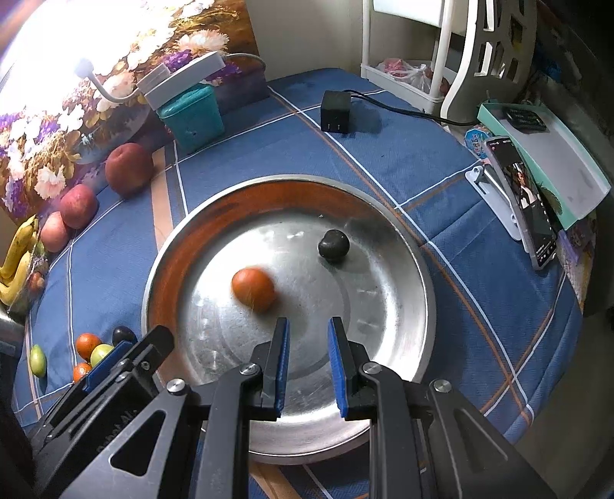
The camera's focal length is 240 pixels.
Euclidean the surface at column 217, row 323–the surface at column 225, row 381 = 132 mm
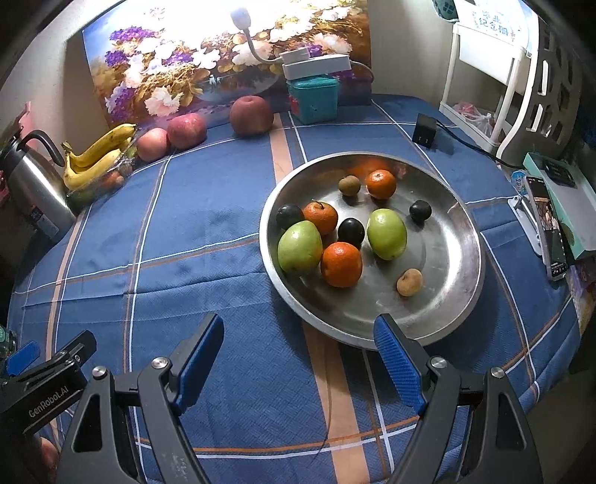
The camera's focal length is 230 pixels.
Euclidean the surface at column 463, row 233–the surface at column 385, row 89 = 479 mm
